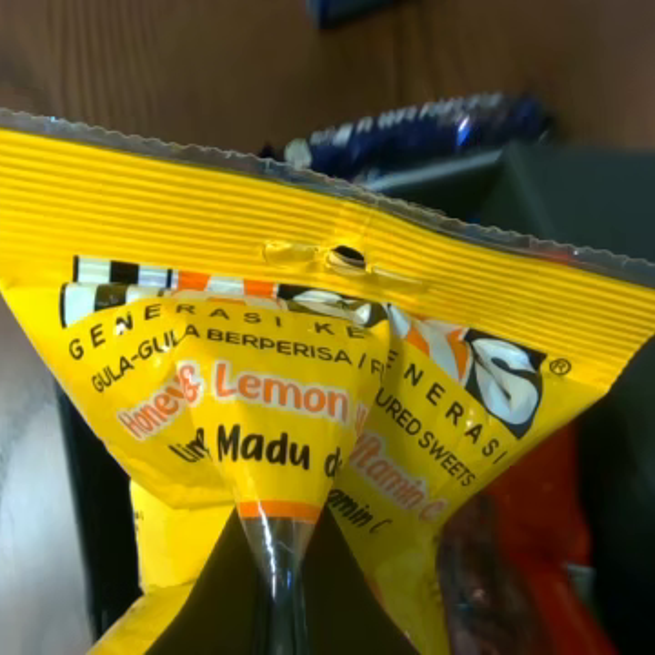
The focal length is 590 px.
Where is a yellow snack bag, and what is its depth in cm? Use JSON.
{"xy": [319, 346], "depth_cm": 8.6}
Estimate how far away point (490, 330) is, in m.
0.097
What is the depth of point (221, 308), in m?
0.088
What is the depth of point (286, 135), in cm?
32.1
